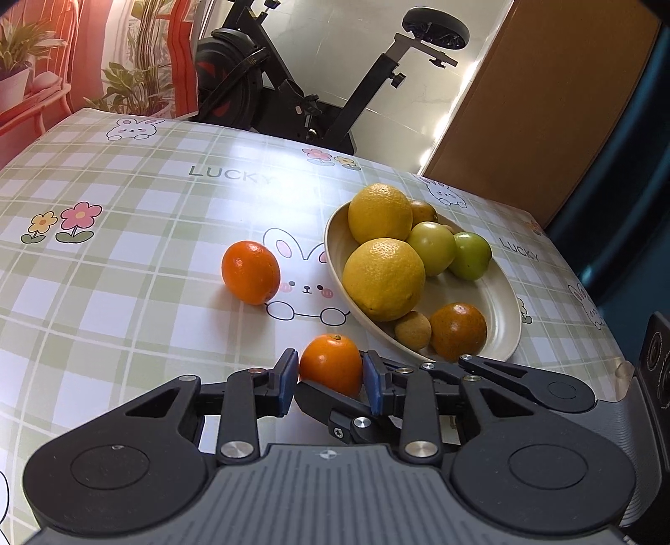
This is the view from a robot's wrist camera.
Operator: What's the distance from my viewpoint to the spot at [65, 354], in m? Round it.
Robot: 0.13 m
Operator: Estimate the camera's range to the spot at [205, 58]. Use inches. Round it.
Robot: 34 in
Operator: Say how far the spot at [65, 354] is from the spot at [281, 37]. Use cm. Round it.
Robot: 137 cm
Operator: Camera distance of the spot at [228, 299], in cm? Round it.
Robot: 20 cm
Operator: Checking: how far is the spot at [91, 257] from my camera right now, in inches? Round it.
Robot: 7 in
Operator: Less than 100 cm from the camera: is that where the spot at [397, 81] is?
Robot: yes
